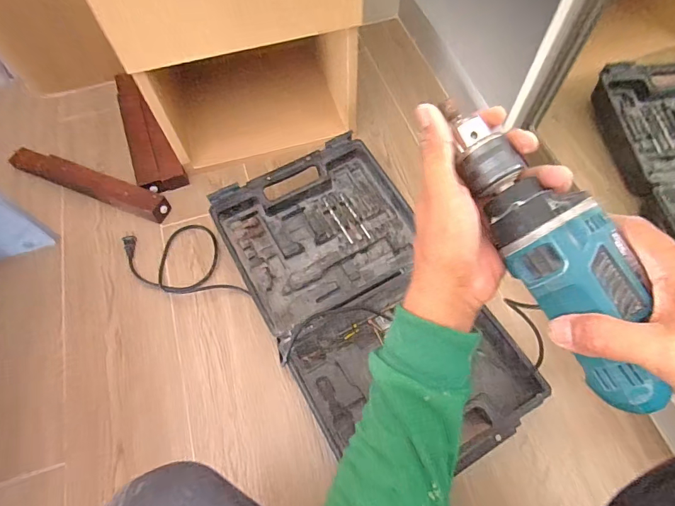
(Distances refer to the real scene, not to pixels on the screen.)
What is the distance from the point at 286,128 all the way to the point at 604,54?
0.97 metres

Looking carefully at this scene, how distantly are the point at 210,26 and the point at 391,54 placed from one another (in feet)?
1.84

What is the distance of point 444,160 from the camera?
0.29 metres

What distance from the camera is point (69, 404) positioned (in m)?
0.70

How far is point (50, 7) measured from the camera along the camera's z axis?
1.09 metres

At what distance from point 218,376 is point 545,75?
742 mm

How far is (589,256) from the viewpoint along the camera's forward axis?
0.891ft

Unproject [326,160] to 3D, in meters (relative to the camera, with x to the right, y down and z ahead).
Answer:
(-0.022, -0.188, 0.830)

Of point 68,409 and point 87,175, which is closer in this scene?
point 68,409

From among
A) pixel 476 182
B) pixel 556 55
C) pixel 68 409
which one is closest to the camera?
pixel 476 182

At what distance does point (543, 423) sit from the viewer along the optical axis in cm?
66.5

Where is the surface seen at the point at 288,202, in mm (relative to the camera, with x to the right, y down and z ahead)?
(-98, -101, 817)

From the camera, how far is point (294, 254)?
798 millimetres

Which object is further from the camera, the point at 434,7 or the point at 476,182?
the point at 434,7

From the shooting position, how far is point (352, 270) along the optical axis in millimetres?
785

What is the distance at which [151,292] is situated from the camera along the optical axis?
2.604 ft

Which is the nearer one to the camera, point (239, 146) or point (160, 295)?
point (160, 295)

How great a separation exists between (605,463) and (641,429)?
0.288ft

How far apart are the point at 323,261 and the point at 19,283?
62.4 centimetres

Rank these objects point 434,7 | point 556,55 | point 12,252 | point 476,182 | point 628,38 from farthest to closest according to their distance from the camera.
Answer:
point 628,38 > point 434,7 > point 12,252 > point 556,55 > point 476,182

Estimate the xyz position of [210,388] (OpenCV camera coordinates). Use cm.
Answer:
(-22.1, 23.6, 70.8)

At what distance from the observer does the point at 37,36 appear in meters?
1.09

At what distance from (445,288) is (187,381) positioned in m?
0.58
